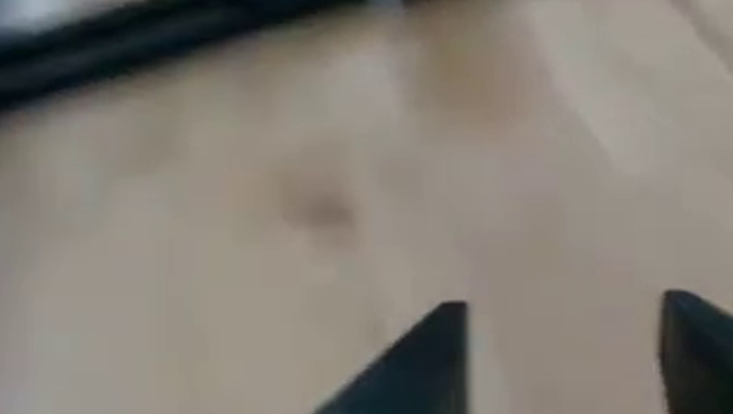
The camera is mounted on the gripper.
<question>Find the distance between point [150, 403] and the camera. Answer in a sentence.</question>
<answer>From the viewpoint of this photo, point [150, 403] is 38.9 cm away.</answer>
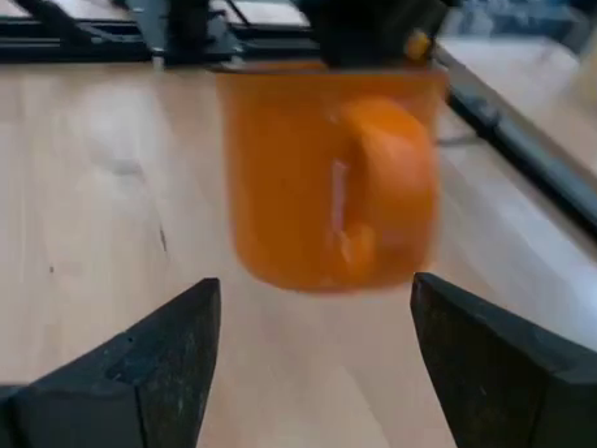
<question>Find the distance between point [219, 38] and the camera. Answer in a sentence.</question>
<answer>From the viewpoint of this photo, point [219, 38] is 58.0 cm away.</answer>
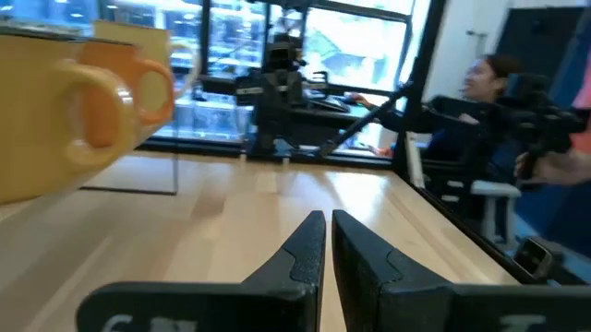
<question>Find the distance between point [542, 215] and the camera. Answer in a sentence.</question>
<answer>From the viewpoint of this photo, point [542, 215] is 239.8 cm away.</answer>
